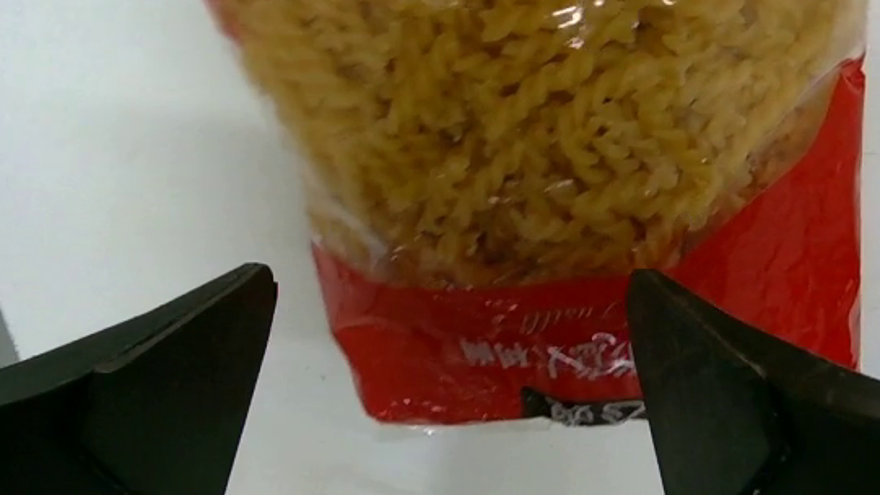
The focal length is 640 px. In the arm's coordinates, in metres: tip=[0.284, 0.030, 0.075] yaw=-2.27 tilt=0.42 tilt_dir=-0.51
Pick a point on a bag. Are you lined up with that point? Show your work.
Bag: at (552, 48)
Going straight down, the gripper lands at: (453, 251)
Offset right in the image ≈ 0.022 m
Offset up in the image ≈ 0.052 m
Image right, in the arm's axes = (cos(yaw), sin(yaw)) = (cos(-2.27), sin(-2.27)) = (-0.644, -0.765)
Image up, in the arm's axes = (-sin(yaw), cos(yaw)) = (0.765, -0.644)
Move = offset right · image right + offset up · image up = 0.022 · (-0.644, -0.765) + 0.052 · (0.765, -0.644) = (0.026, -0.050) m
New position = tip + move = (0.284, 0.030) + (0.026, -0.050) = (0.310, -0.020) m
Length of the move = √(0.026² + (-0.050)²) = 0.056 m
Lined up (within 0.02 m)? 0.056 ≥ 0.02, so no
